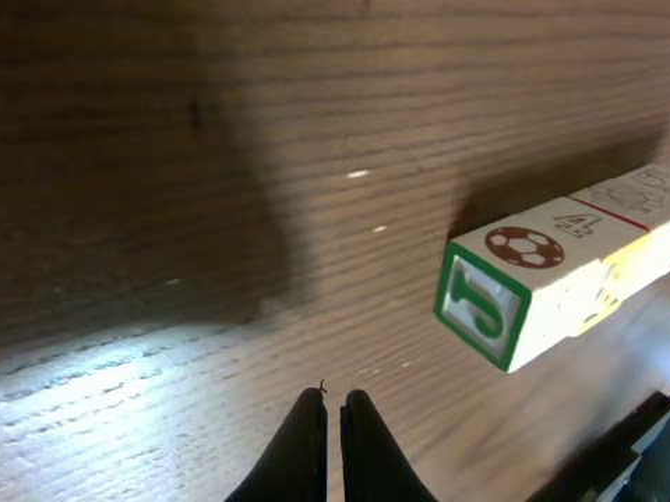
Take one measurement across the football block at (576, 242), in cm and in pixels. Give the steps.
Physical size ≈ 4.0 cm
Edge pixels: (553, 200), (614, 310)
Size in the image = √((614 - 553)² + (310 - 200)²) = 126 px
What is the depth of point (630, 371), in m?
0.369
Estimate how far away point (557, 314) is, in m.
0.123
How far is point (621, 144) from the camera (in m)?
0.167
